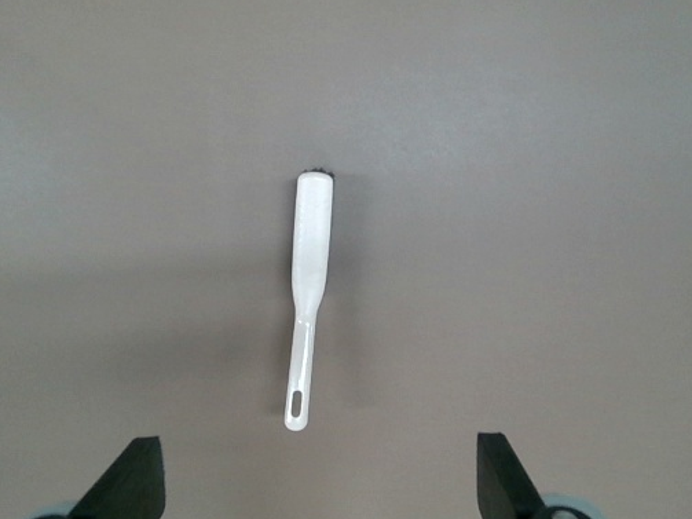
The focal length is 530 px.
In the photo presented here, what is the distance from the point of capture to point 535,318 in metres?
0.631

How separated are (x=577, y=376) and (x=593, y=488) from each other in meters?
0.149

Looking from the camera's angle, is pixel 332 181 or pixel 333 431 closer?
pixel 332 181

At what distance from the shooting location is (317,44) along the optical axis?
1.928 feet

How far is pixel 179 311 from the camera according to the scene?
63.6 cm

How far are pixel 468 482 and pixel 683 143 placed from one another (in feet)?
1.568

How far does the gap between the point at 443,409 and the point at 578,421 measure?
0.550ft

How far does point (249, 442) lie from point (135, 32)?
496mm

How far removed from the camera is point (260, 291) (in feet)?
2.069

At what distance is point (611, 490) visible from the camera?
662mm

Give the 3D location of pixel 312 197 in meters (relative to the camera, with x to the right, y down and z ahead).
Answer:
(-0.035, -0.066, 0.567)

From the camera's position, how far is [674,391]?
64.2 cm

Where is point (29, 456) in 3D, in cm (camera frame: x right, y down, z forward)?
(-39.1, 24.3, 66.3)

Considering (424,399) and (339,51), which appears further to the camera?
(424,399)

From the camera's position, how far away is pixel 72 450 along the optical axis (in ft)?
2.169

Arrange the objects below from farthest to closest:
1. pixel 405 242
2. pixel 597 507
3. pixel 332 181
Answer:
1. pixel 597 507
2. pixel 405 242
3. pixel 332 181

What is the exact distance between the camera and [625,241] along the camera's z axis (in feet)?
2.022

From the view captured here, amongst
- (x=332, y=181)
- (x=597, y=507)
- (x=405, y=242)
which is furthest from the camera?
(x=597, y=507)

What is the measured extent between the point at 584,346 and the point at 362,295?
274 millimetres

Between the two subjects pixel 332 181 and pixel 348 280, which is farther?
pixel 348 280

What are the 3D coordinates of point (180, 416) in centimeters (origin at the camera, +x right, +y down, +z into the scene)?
(-20.1, 19.1, 65.4)

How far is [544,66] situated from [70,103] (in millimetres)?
536

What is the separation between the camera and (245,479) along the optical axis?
665 millimetres
